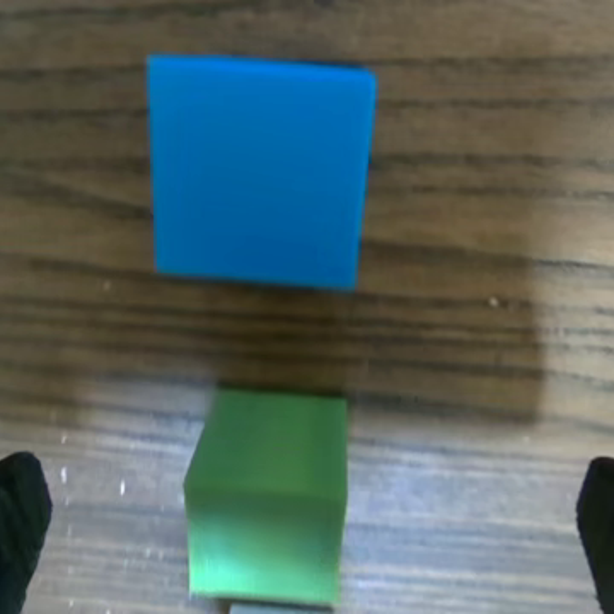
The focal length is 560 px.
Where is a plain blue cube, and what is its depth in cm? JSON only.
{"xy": [263, 171], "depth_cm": 6.8}
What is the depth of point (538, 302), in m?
0.103
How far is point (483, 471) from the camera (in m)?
0.119
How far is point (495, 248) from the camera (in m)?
0.100
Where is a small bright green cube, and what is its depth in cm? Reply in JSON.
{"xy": [268, 500], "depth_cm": 9.0}
